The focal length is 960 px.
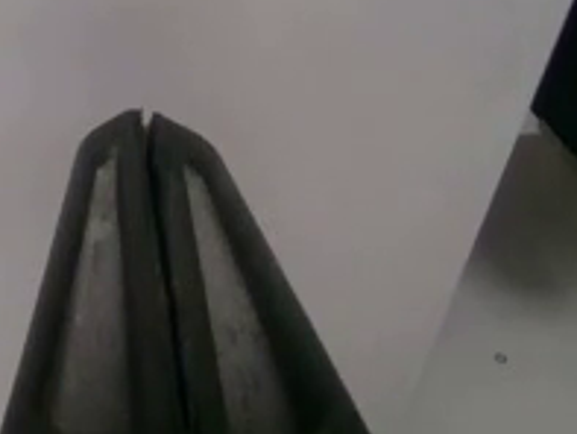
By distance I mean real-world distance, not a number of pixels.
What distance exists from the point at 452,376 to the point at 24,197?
0.35 m

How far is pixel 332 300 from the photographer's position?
399mm

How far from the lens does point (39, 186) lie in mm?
310

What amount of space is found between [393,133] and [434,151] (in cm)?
2.0

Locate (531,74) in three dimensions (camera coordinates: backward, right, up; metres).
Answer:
(-0.346, 0.078, 0.048)

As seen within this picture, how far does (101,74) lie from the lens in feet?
0.95

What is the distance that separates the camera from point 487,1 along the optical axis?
31.7cm

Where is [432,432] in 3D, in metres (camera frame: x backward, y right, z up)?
(-0.570, 0.075, -0.120)

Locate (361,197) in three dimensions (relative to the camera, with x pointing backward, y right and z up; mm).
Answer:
(-364, 24, 7)

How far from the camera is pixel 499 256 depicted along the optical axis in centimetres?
67.3

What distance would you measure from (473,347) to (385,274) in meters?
0.24

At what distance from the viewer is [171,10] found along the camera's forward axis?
281 millimetres

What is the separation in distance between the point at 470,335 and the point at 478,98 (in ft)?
0.99

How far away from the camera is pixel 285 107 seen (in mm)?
322

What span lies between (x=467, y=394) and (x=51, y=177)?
1.157 ft

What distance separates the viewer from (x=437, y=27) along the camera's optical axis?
0.32 metres

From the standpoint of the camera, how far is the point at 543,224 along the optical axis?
0.70 m

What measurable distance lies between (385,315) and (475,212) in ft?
0.19
